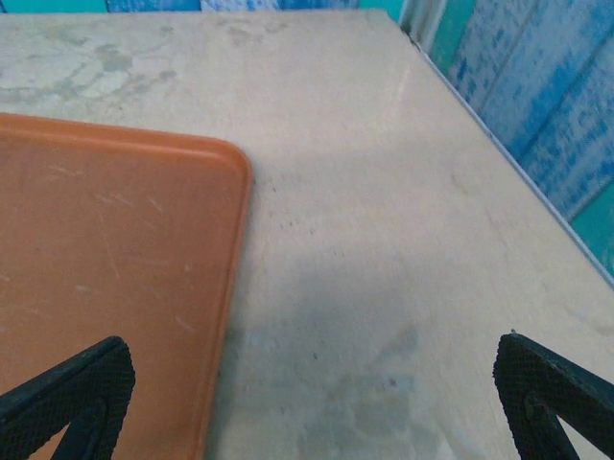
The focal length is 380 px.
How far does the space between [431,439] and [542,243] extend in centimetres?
16.3

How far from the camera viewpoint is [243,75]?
34.3cm

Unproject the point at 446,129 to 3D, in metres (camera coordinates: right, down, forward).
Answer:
(0.122, -0.086, 0.328)

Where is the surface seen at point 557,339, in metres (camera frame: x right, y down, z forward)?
(0.147, 0.066, 0.219)

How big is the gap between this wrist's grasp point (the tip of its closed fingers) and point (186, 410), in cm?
10.8

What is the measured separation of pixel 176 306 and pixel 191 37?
11.45 inches

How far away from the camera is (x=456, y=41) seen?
448 mm

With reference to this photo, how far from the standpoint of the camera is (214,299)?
0.206 metres

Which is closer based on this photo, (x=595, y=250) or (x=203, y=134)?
(x=203, y=134)

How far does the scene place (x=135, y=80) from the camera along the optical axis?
0.319m

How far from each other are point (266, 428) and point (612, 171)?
0.316 metres

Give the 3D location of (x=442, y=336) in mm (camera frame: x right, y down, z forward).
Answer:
(77, 62, 212)

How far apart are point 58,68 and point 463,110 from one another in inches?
14.24

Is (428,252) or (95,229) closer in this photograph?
(95,229)

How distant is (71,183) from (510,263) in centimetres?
29.3

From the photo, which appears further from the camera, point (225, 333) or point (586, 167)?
point (586, 167)

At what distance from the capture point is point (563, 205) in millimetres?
337

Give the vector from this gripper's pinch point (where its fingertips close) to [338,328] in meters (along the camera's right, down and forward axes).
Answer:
(0.016, 0.023, 0.112)

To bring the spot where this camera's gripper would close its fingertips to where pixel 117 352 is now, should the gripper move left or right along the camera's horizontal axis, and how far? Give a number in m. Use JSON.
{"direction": "left", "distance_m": 0.047}

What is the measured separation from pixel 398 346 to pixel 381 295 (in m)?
0.031

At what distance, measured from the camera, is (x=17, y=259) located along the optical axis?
0.672 feet

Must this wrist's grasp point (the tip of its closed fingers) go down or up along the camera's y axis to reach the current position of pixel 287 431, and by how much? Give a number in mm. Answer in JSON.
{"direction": "down", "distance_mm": 62}

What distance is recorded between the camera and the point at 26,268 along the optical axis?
202 mm

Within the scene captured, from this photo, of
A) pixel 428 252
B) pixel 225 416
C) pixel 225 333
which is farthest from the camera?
pixel 428 252

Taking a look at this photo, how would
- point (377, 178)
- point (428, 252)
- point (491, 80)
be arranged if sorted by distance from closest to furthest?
point (428, 252), point (377, 178), point (491, 80)

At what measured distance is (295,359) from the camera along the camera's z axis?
0.194m

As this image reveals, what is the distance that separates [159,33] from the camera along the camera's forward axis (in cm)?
37.0
